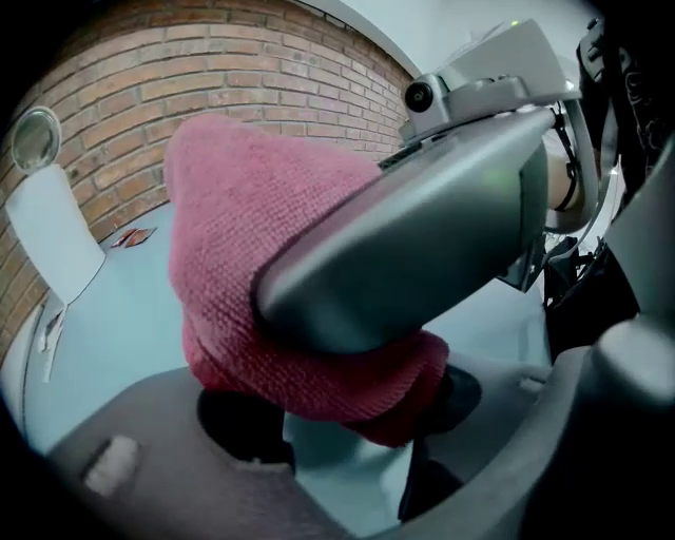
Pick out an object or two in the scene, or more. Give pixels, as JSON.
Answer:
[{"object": "cloth", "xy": [253, 243]}]

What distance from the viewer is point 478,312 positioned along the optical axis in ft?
0.44

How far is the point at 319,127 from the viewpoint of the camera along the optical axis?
530 millimetres

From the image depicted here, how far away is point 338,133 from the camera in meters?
0.61

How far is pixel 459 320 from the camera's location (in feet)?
0.42

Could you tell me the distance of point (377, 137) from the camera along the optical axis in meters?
0.81

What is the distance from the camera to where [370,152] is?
0.84m
